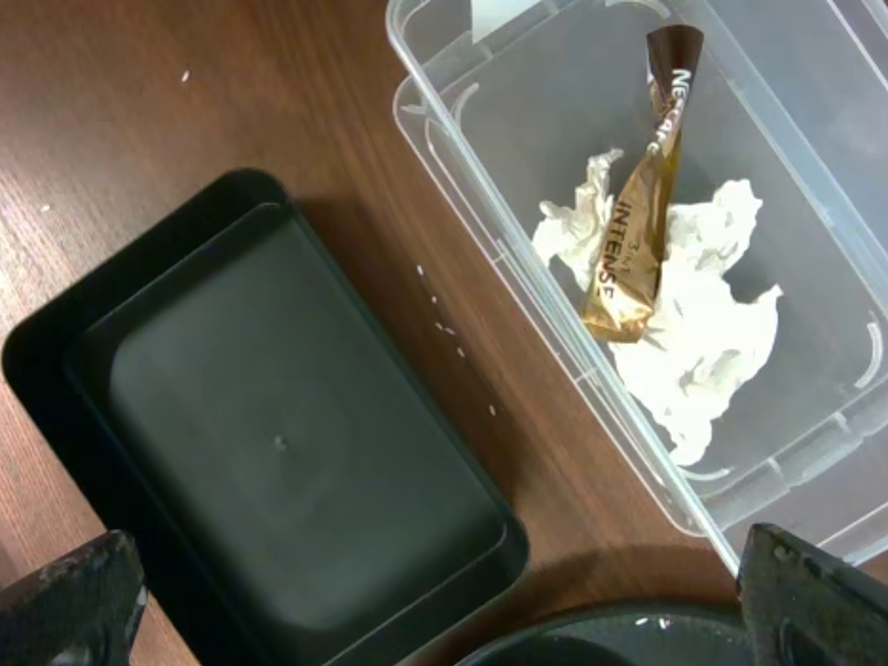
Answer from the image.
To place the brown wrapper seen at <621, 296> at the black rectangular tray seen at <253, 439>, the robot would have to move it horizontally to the left in the image.
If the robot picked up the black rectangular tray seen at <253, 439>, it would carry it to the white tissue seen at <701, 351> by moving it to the right in the frame.
